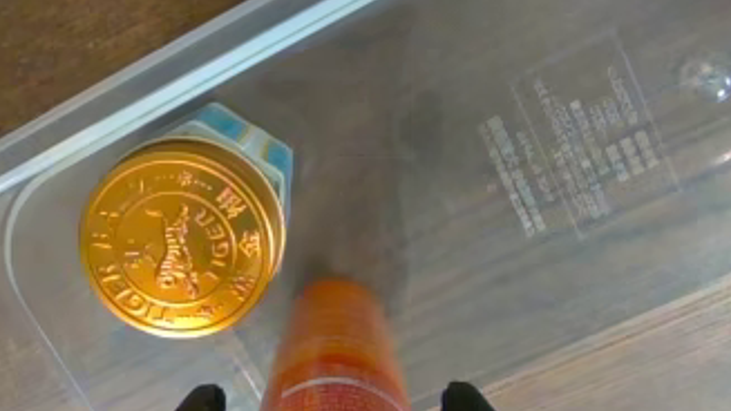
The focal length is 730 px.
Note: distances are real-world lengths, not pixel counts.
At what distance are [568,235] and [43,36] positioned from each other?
149mm

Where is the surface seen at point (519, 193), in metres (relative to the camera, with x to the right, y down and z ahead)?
(0.041, -0.004, 0.197)

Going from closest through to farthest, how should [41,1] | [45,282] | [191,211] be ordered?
[191,211], [41,1], [45,282]

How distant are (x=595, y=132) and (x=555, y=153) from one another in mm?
12

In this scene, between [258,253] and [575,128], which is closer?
[258,253]

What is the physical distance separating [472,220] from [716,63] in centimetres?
7.5

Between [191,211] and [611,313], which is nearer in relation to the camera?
[191,211]

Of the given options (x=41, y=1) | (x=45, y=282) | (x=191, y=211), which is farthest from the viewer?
(x=45, y=282)

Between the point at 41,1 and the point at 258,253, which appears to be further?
the point at 41,1

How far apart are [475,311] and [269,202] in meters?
0.084

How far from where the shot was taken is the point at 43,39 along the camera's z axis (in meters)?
0.182

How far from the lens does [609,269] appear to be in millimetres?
204

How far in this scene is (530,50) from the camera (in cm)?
18.6

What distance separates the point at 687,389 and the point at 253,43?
0.158m

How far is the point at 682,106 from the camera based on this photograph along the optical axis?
0.191 m

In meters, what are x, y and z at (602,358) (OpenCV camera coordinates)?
(0.067, 0.044, 0.212)

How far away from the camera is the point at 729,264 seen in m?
0.205

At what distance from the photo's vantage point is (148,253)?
14.2 centimetres

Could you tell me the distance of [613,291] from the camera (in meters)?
0.206

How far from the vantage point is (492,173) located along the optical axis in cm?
19.5

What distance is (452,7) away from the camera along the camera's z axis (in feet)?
0.597

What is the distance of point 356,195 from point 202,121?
45 mm

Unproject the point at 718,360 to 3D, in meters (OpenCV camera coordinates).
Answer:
(0.101, 0.044, 0.213)
